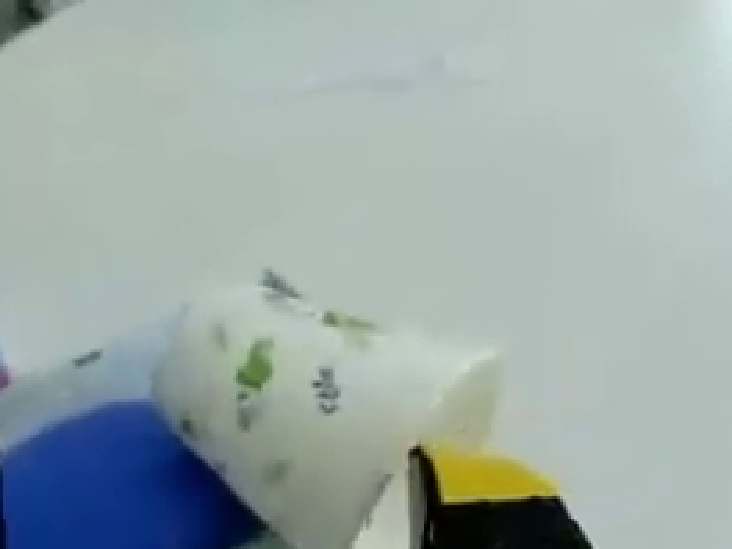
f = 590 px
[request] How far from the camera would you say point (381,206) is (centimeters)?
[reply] 30.4 centimeters.
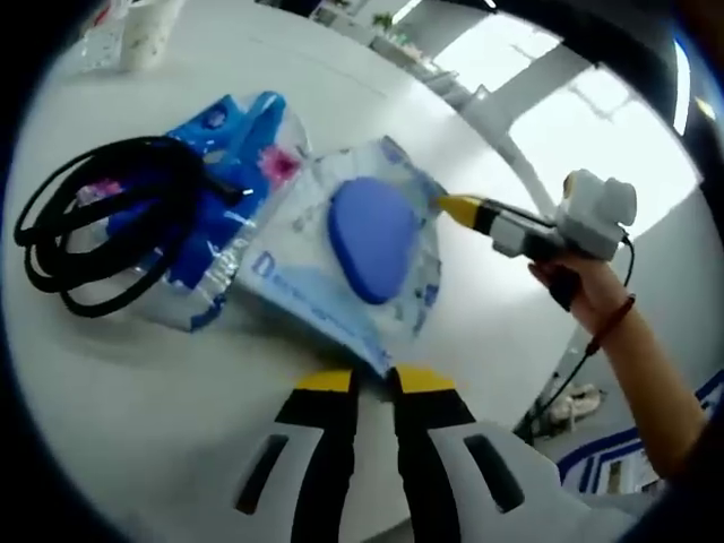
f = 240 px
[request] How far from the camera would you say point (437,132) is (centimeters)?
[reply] 45.8 centimeters.
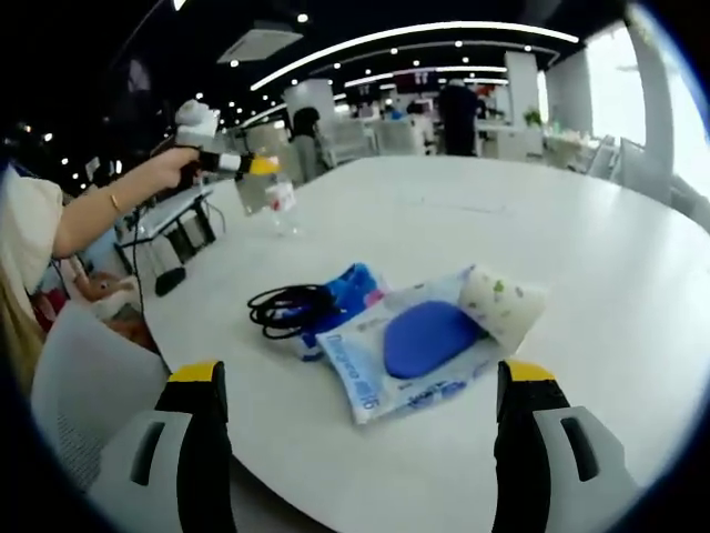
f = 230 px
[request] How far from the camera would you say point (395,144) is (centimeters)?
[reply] 229.4 centimeters.
